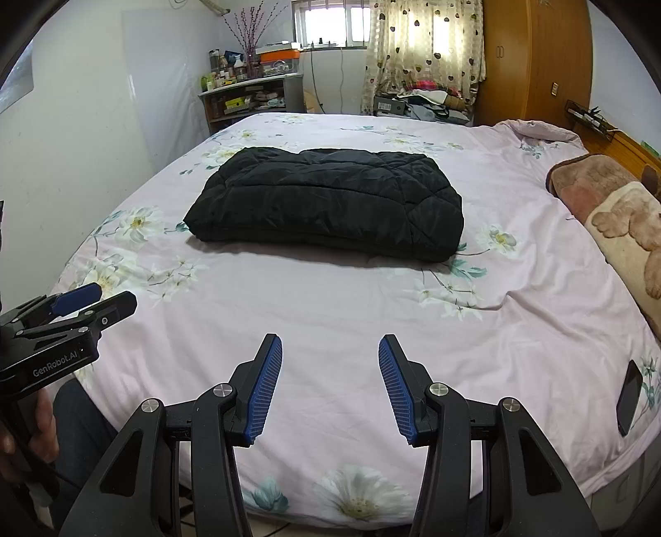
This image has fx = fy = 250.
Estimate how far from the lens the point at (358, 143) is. Approximately 76.6 centimeters.
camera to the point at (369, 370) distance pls Approximately 28.5 centimeters.
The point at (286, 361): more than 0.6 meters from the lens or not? No.
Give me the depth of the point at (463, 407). Approximately 6.5 centimeters.
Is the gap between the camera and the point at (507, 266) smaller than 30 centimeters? No.
